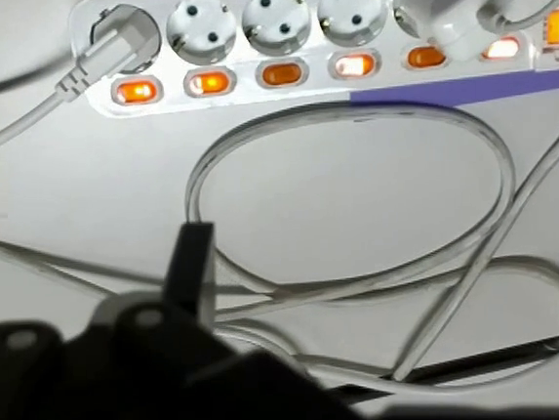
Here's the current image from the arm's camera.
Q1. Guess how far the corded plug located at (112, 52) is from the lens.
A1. Maybe 0.371 metres.

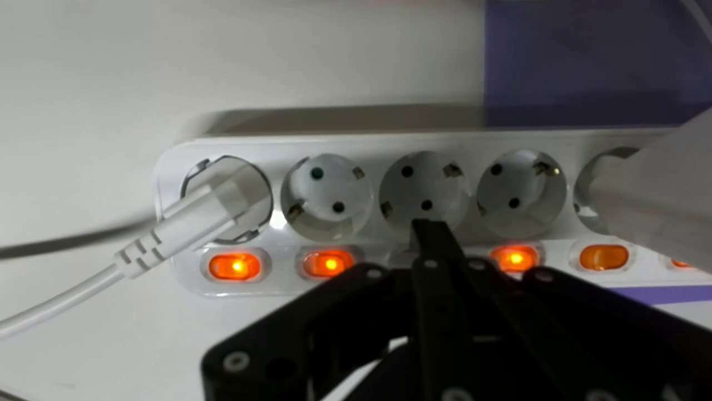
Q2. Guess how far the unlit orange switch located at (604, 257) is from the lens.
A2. Maybe 0.185 metres.

